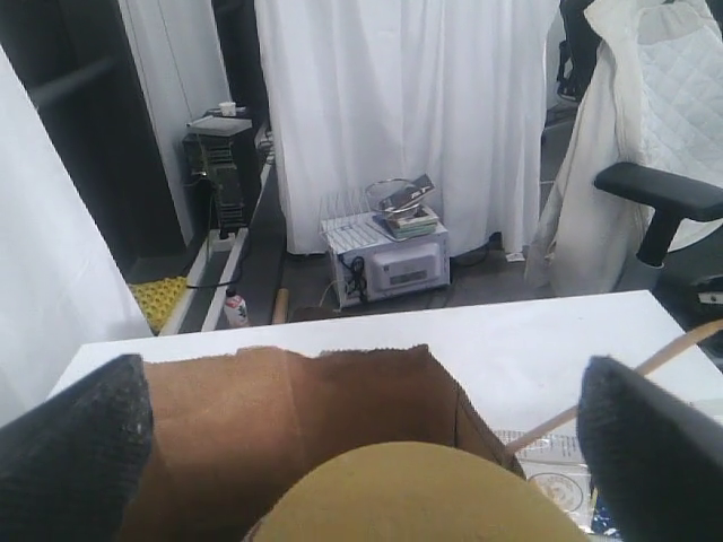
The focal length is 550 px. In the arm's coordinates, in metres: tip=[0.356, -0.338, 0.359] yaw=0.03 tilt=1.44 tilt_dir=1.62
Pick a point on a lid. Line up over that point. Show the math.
Lid: pixel (418, 497)
Going straight down, the gripper lands at: (392, 514)
Gap right in the picture: about 0.007 m
Gap up in the picture: about 0.005 m
Picture right, in the arm's axes = (cos(yaw), sin(yaw)) = (cos(0.03), sin(0.03)) = (1.000, 0.030)
Picture up, in the arm's axes = (-sin(yaw), cos(yaw)) = (-0.030, 1.000)
Move = gap right * picture right + gap up * picture up = 0.007 * (1.000, 0.030) + 0.005 * (-0.030, 1.000) = (0.007, 0.005) m
Goal = tip + move = (0.356, -0.338) + (0.007, 0.005) = (0.363, -0.333) m
Distance to move = sqrt(0.007^2 + 0.005^2) = 0.009 m
Lined up before the move (within 0.02 m)? 0.009 < 0.02, so yes
